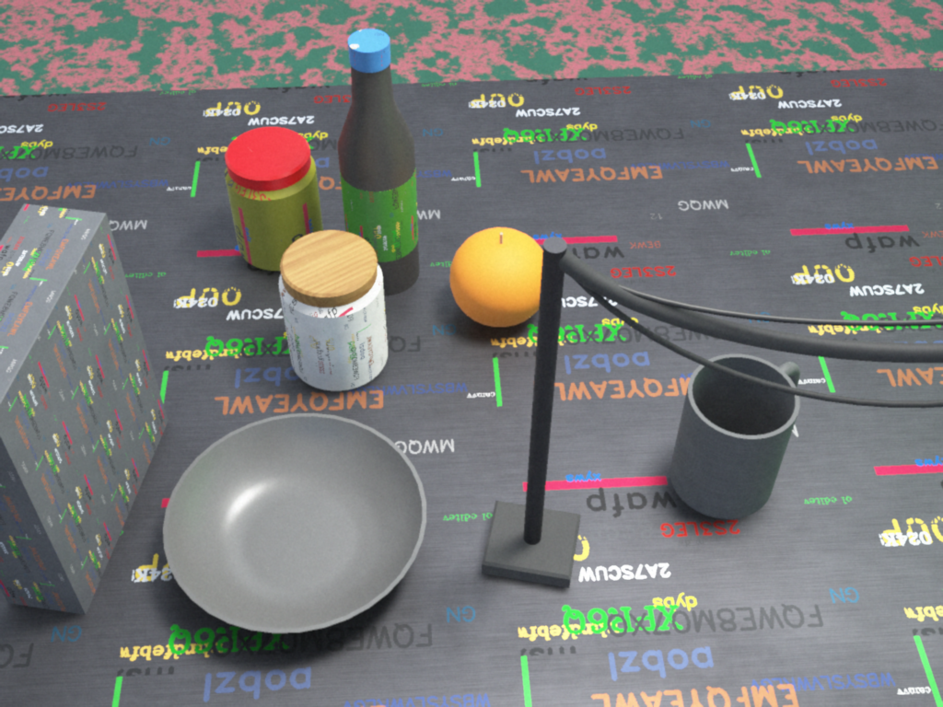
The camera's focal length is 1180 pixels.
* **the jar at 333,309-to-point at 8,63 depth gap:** 142.1 centimeters
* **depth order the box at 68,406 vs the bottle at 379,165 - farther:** the bottle
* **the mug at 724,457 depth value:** 79.9 centimeters
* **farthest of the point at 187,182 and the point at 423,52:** the point at 423,52
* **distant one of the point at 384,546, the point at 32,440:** the point at 384,546
